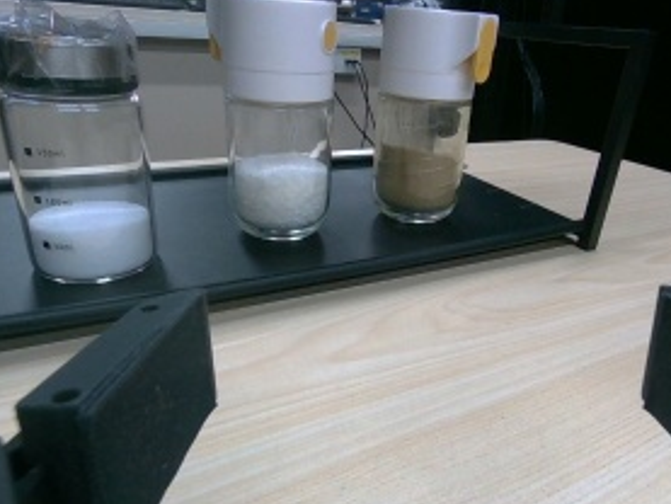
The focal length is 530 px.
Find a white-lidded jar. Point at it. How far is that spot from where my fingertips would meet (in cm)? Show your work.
Where the fingertips would meet: at (432, 308), depth ≈ 11.4 cm
White-lidded jar: at (272, 32), depth ≈ 25.0 cm
Ahead = object depth − fingertip depth = 25.0 − 11.4 = 13.6 cm
Right of the fingertips ≈ -6.4 cm
Down from the fingertips ≈ -12.3 cm
Straight-line distance = √(ahead² + right² + down²) = √(13.6² + (-6.4)² + (-12.3)²) = 19.4 cm
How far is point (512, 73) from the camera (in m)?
1.495
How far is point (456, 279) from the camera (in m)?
0.306
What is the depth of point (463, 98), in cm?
31.6
